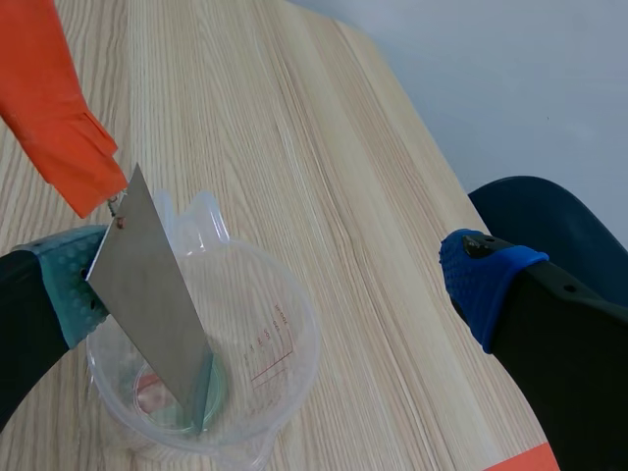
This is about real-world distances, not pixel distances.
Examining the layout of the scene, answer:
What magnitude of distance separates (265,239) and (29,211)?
15.5 centimetres

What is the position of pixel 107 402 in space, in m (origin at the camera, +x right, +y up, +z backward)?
(-0.071, -0.056, -0.126)

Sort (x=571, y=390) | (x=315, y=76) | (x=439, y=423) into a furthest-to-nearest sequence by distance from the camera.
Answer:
(x=315, y=76)
(x=439, y=423)
(x=571, y=390)

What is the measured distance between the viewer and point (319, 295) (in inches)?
11.70

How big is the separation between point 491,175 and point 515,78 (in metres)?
0.19

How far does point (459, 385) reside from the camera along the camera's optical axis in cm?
30.6

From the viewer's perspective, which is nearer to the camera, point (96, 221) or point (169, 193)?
point (96, 221)

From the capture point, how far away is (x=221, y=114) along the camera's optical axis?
372 millimetres

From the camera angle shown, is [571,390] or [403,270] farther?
[403,270]

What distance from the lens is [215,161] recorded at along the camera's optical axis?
1.086 feet

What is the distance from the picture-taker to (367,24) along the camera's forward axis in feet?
2.15

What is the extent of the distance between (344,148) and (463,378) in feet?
0.85

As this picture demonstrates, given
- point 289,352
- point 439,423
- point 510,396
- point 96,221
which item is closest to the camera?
point 289,352

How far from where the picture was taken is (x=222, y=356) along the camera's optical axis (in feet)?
0.77

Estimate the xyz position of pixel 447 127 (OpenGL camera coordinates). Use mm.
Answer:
(243, 203, -729)

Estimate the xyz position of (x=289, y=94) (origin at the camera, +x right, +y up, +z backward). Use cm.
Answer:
(-3.5, 16.2, -44.7)

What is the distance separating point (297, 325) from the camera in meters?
0.18

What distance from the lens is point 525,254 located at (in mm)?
86

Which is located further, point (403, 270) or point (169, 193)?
point (403, 270)

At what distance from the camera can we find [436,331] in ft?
1.08

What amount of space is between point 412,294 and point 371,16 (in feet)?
1.71

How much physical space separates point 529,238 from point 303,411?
0.36m

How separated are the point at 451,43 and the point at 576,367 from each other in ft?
2.25
